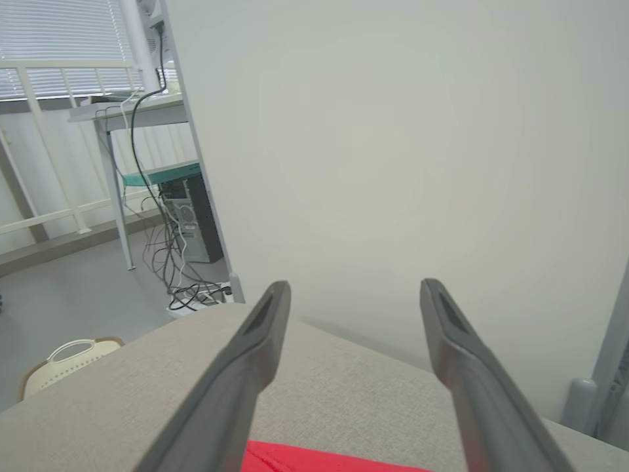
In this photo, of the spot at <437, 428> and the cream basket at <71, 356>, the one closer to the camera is the spot at <437, 428>.
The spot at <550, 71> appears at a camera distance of 39.1 cm.
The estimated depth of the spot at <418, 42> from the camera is 48.9 cm.
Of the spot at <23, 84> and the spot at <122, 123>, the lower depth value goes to the spot at <122, 123>.
